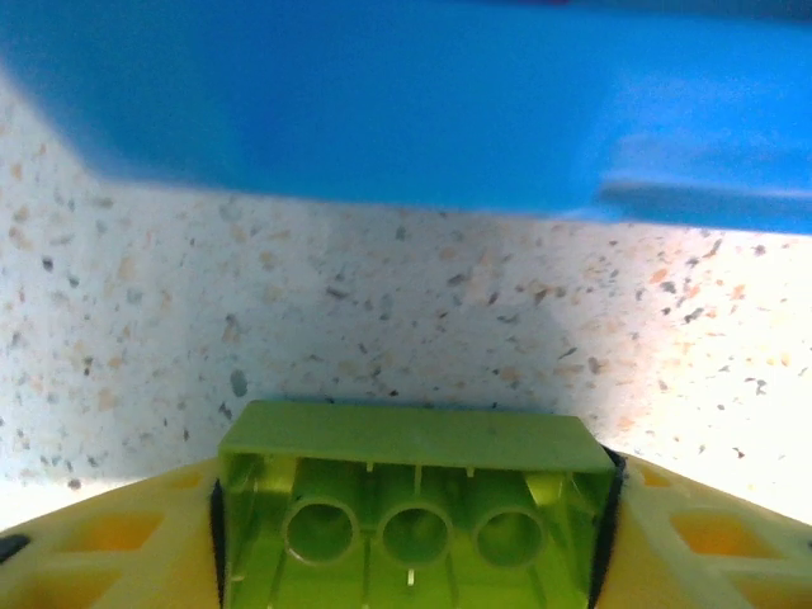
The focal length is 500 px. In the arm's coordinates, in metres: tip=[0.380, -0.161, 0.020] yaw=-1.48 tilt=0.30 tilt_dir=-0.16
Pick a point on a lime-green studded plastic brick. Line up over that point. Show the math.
Lime-green studded plastic brick: pixel (409, 501)
Going straight down, the gripper lands at: (412, 485)
Error right in the picture ≈ -0.002 m
Error up in the picture ≈ 0.004 m
Picture right, in the arm's axes = (cos(yaw), sin(yaw)) = (cos(-1.48), sin(-1.48)) = (0.091, -0.996)
Picture up, in the arm's axes = (-sin(yaw), cos(yaw)) = (0.996, 0.091)
Move = error right × picture right + error up × picture up = -0.002 × (0.091, -0.996) + 0.004 × (0.996, 0.091) = (0.004, 0.002) m
Goal = tip + move = (0.380, -0.161) + (0.004, 0.002) = (0.384, -0.159) m
Length of the move = √(0.004² + 0.002²) = 0.004 m
Lined up already (within 0.02 m)? 0.004 < 0.02, so yes
